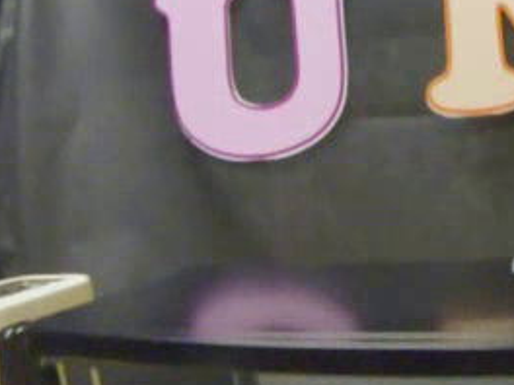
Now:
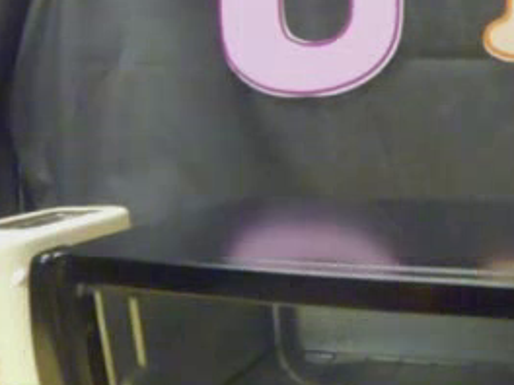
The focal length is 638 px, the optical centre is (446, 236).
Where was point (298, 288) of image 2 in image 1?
[255, 358]
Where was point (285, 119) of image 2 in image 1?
[239, 182]
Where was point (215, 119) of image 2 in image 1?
[171, 183]
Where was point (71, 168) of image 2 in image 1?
[33, 235]
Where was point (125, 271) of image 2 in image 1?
[86, 345]
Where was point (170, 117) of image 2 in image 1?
[127, 181]
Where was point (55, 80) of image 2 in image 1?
[15, 146]
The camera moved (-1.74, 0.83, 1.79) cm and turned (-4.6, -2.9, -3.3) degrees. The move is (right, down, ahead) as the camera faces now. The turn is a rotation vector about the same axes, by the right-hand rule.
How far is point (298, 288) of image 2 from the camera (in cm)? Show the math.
In image 1: (255, 358)
Lens distortion: too large to triangulate
Depth by eye ≈ 22.3 cm
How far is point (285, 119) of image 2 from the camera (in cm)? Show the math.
In image 1: (239, 182)
Lens distortion: too large to triangulate
Depth by eye ≈ 75.8 cm
